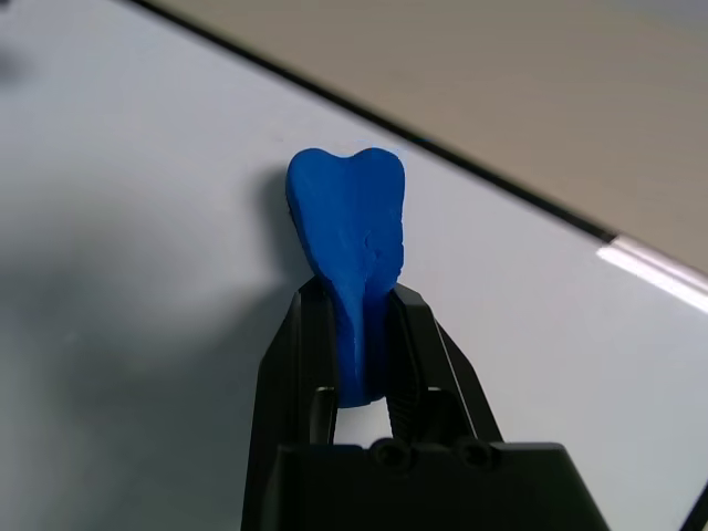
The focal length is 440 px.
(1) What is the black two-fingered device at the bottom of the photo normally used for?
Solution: It is normally used for grasping and holding objects.
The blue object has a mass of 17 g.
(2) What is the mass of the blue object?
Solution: 17 g
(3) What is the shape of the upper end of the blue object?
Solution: Two rounded lobes
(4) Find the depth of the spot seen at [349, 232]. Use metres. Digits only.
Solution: 0.123
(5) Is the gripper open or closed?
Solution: The gripper is closed on the blue object.
